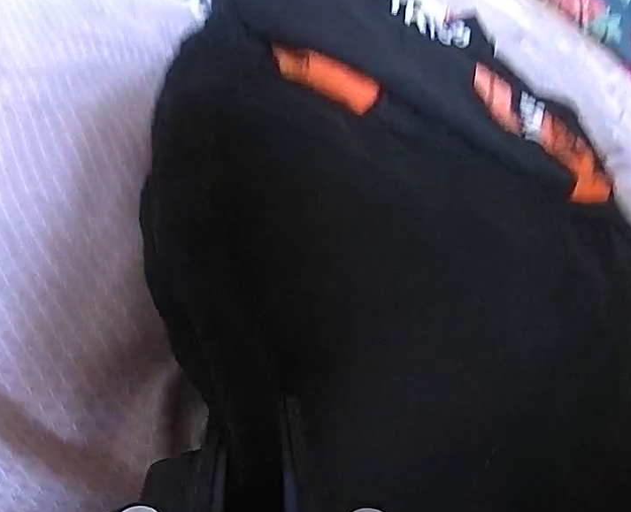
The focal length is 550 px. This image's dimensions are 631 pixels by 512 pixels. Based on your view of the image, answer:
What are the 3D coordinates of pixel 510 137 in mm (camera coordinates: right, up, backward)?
(137, 83, -360)

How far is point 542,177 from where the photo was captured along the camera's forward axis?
36.0 centimetres

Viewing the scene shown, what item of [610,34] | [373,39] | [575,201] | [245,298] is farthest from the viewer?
[610,34]

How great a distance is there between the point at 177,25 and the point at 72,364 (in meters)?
0.193

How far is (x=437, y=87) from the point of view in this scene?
335 millimetres

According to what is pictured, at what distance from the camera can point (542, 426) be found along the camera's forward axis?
0.215 m

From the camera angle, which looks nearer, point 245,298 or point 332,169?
point 245,298

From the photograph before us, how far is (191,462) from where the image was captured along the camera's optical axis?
93 mm

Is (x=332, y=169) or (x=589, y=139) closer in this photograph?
(x=332, y=169)

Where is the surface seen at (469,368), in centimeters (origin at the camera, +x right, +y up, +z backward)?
(6.1, -4.3, -20.5)

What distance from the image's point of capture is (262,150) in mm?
210

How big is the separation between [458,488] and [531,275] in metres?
0.139

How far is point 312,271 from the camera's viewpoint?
0.612 ft

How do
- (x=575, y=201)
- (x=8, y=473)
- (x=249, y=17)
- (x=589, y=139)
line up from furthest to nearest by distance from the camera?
(x=589, y=139) > (x=575, y=201) > (x=249, y=17) > (x=8, y=473)

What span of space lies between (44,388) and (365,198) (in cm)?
14.8

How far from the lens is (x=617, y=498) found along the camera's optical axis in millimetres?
227

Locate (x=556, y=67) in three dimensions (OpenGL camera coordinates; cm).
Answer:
(32.3, 25.0, -64.4)

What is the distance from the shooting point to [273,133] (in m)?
0.221

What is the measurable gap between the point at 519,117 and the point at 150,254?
34.3cm

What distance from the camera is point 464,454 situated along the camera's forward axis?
181mm

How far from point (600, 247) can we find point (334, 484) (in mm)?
331

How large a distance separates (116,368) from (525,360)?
17.4 cm
